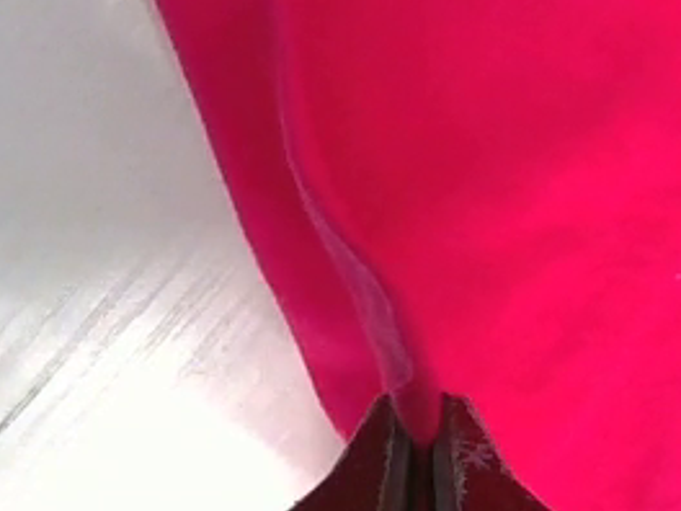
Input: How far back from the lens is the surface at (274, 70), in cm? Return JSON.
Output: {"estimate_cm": 15.5}
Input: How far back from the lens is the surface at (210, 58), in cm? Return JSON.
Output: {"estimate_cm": 15.3}
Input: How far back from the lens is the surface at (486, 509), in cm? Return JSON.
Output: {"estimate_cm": 9.4}
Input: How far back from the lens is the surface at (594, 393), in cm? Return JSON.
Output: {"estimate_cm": 19.8}
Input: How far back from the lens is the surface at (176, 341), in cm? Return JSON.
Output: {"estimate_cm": 17.0}
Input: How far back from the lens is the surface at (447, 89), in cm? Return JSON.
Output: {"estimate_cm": 16.5}
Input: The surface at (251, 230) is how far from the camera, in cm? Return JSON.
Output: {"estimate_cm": 16.6}
